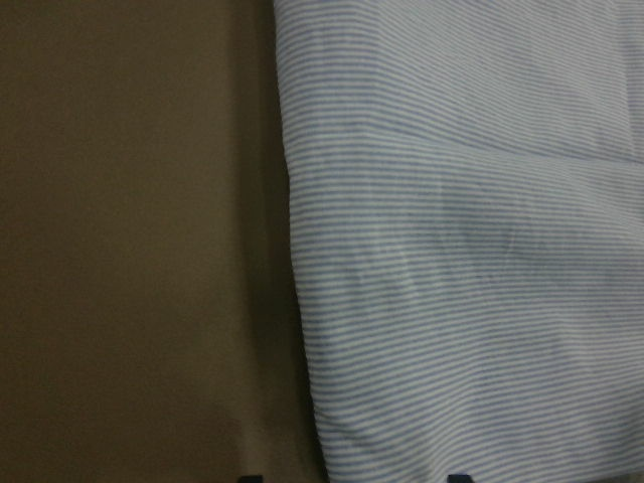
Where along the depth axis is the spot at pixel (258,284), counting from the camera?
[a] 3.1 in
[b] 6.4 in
[b] 6.4 in
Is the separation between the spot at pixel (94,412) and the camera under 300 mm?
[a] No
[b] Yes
[b] Yes
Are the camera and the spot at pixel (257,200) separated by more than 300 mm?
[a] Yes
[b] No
[b] No
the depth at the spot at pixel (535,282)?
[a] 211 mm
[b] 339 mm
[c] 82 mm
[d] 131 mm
[a] 211 mm
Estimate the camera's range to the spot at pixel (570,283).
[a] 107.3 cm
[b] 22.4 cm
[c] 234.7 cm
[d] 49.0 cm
[b] 22.4 cm
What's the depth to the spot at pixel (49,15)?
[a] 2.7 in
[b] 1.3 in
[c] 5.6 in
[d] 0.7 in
[c] 5.6 in
